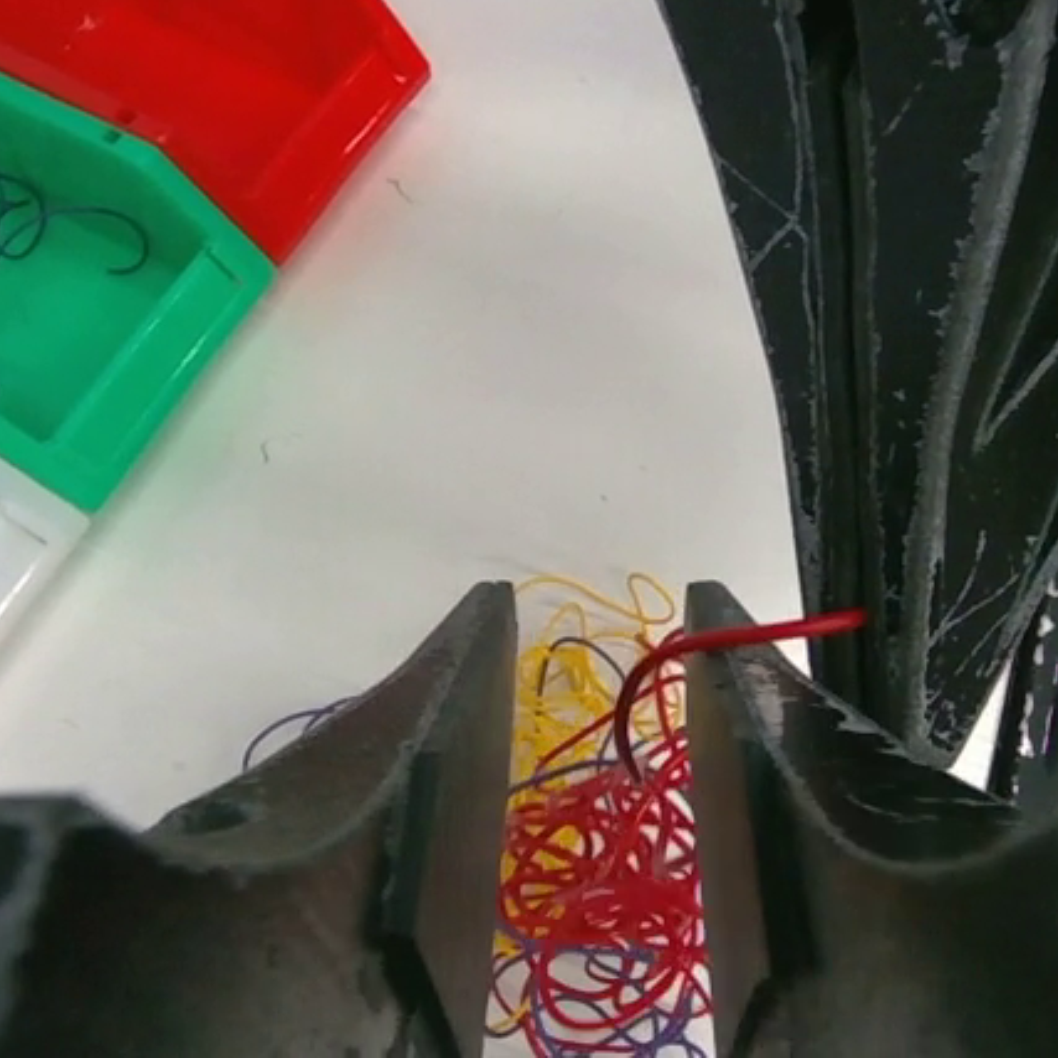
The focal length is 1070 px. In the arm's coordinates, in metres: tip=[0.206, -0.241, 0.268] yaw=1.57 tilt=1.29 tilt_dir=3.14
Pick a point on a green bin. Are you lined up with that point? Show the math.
Green bin: at (127, 402)
Going straight down, the gripper lands at: (588, 802)
Gap right in the picture ≈ -0.171 m
Gap up in the picture ≈ 0.137 m
Picture right, in the arm's axes = (cos(yaw), sin(yaw)) = (cos(1.57), sin(1.57)) = (0.001, 1.000)
Picture up, in the arm's axes = (-sin(yaw), cos(yaw)) = (-1.000, 0.001)
Move = gap right × picture right + gap up × picture up = -0.171 × (0.001, 1.000) + 0.137 × (-1.000, 0.001) = (-0.137, -0.171) m
Target = tip + move = (0.206, -0.241) + (-0.137, -0.171) = (0.069, -0.412) m
Distance to move = √((-0.137)² + (-0.171)²) = 0.219 m
Lined up (within 0.02 m)? 0.219 ≥ 0.02, so no
